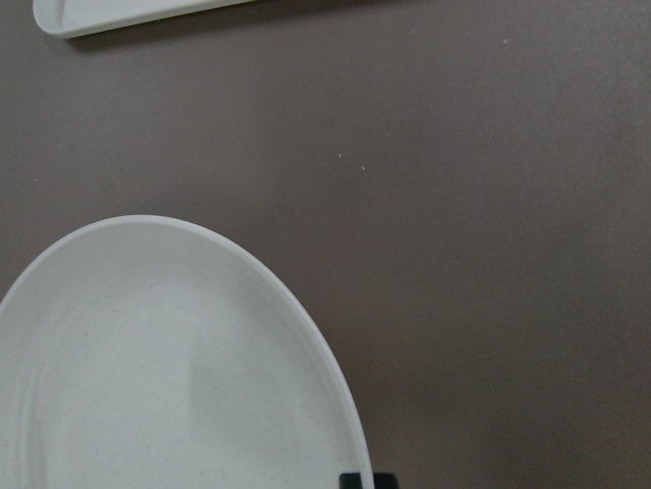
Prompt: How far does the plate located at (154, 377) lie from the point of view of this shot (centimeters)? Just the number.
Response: 20.7

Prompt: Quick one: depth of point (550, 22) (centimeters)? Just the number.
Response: 21.7

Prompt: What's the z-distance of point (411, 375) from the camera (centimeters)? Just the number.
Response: 20.8

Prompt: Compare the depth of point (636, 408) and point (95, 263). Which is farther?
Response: point (95, 263)

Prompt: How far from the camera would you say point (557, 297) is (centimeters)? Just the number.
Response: 19.4

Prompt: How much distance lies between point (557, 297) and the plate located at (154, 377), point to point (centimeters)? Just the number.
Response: 17.6

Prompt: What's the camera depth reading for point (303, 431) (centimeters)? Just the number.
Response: 19.0

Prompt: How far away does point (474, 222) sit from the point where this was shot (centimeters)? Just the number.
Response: 21.2

